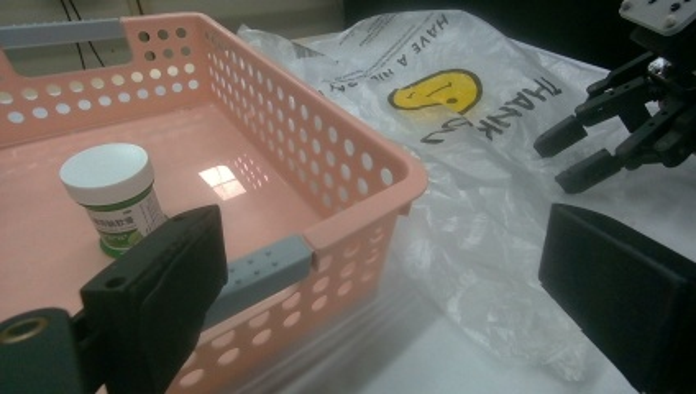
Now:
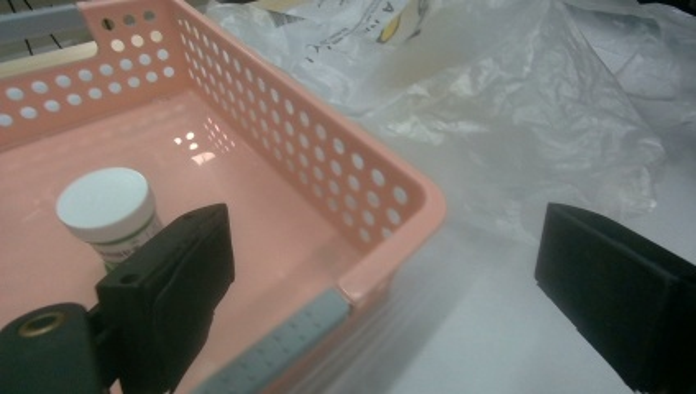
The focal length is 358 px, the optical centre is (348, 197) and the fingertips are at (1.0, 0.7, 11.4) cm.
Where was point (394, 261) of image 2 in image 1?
[364, 221]
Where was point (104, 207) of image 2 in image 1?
[104, 172]
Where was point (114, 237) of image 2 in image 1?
[109, 201]
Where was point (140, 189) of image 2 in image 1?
[141, 159]
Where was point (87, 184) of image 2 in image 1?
[94, 153]
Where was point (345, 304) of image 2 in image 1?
[308, 251]
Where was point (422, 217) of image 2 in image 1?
[403, 186]
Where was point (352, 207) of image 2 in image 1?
[344, 199]
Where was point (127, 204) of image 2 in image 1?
[127, 170]
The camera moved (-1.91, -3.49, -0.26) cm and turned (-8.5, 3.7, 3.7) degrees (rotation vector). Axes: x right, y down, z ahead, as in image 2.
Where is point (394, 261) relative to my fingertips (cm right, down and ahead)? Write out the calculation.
Same point in image 1: (364, 221)
Lens distortion: small
With the camera's turn undone = (364, 221) rotated by (8.5, -3.7, -3.7) degrees = (341, 167)
Disparity in y = 167 - 261 = -94 px
Pixels from centre = 167 - 197 = -30 px
Depth = (focal length * move down - pixels from centre * move ahead) / disparity = (358 * (-3.49) - (-30) * (-0.26)) / (-94) = (-1249.42 - 7.8) / (-94) = -1257.22 / (-94) = 13.4 cm
Right of the camera = (x - centre x) * depth / focal length = (394 - 348) * 13.4 / 358 = 1.7 cm
Down from the camera = (y - centre y) * depth / focal length = (261 - 197) * 13.4 / 358 = 2.4 cm
From the fingertips = (right, down, depth) - fingertips = (1.7, 2.4, 13.4) - (1.0, 0.7, 11.4) = (0.7, 1.7, 2.0) cm
Between the fingers? no
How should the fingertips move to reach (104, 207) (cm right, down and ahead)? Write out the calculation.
Same point in image 1: (104, 172)
Lens distortion: small
With the camera's turn undone = (104, 172) rotated by (8.5, -3.7, -3.7) degrees = (60, 133)
Disparity in y = 133 - 207 = -74 px
Pixels from centre = 133 - 197 = -64 px
Depth = (focal length * move down - pixels from centre * move ahead) / disparity = (358 * (-3.49) - (-64) * (-0.26)) / (-74) = (-1249.42 - 16.64) / (-74) = -1266.06 / (-74) = 17.1 cm
Right of the camera ≈ -11.8 cm
Down from the camera ≈ 0.5 cm
From the fingertips = (right, down, depth) - fingertips = (-11.8, 0.5, 17.1) - (1.0, 0.7, 11.4) = (-12.8, -0.2, 5.7) cm
Between the fingers? no
